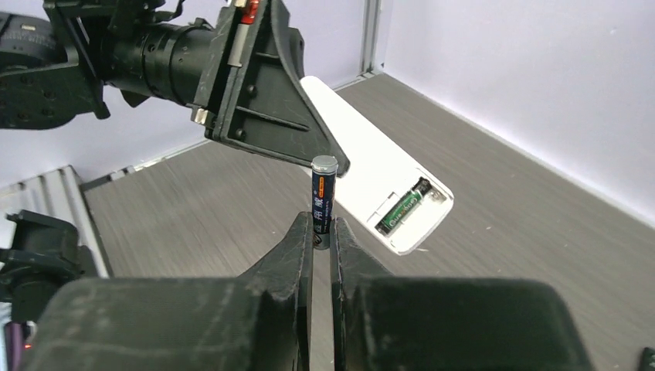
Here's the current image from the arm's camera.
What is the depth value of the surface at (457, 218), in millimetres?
Approximately 540 mm.

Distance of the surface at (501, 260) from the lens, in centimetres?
Approximately 48.5 cm.

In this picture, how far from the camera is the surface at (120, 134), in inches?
Approximately 25.2 in.

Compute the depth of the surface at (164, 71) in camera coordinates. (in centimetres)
Approximately 23.4 cm.

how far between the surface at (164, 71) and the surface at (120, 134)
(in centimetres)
Approximately 49.8 cm.

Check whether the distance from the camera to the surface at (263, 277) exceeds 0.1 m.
Nope.

